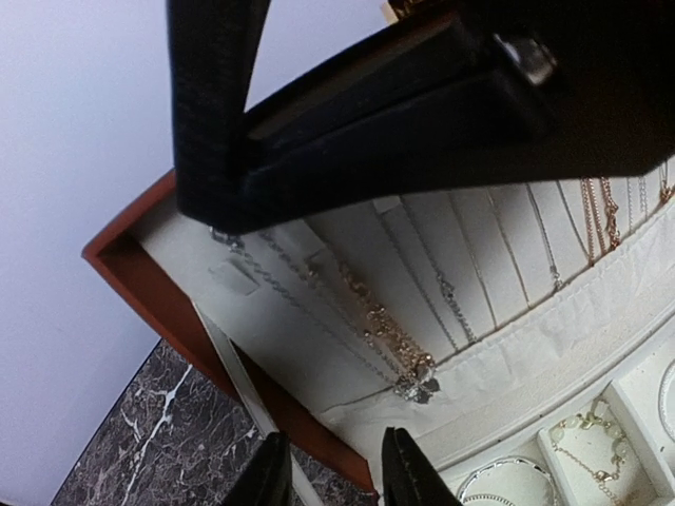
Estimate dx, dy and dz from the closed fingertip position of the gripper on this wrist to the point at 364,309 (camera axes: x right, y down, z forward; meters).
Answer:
(0.010, -0.035, 0.031)

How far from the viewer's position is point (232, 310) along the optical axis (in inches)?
4.63

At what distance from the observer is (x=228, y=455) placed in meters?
0.276

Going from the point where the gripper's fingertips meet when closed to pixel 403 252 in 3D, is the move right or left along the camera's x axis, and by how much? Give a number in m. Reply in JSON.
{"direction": "right", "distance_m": 0.021}

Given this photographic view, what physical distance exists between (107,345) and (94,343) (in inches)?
0.72

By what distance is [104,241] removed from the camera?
3.30 inches

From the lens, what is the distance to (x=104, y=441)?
1.187 ft

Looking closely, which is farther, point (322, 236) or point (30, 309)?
point (30, 309)

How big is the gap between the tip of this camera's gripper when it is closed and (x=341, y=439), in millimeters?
76

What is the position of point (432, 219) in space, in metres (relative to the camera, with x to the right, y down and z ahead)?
(0.032, -0.011, 0.109)

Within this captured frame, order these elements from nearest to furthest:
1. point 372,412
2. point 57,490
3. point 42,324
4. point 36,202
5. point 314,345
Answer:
point 314,345 → point 372,412 → point 36,202 → point 42,324 → point 57,490

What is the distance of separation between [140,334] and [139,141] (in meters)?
0.249

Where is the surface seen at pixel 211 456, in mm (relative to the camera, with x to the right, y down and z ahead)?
(-107, 184, 283)

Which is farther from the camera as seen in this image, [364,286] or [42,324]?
[42,324]

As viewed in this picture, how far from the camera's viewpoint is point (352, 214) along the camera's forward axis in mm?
105

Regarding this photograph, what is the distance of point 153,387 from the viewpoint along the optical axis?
14.86 inches

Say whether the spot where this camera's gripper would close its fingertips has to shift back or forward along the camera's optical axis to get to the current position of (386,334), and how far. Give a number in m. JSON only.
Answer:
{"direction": "forward", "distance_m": 0.037}

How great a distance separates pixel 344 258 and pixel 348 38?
1.823 feet

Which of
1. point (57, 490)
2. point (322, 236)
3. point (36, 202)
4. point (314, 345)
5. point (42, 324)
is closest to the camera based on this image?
point (322, 236)

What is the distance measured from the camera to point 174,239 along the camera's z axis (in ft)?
0.328

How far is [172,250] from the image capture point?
102mm

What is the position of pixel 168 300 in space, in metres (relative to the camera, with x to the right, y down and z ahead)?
(-0.049, 0.014, 0.103)

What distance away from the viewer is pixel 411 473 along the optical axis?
6.7 centimetres

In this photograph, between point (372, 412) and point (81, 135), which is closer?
point (372, 412)

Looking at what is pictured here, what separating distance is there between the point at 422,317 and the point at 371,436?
73 mm

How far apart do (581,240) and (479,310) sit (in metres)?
0.052

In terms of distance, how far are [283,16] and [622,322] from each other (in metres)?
0.534
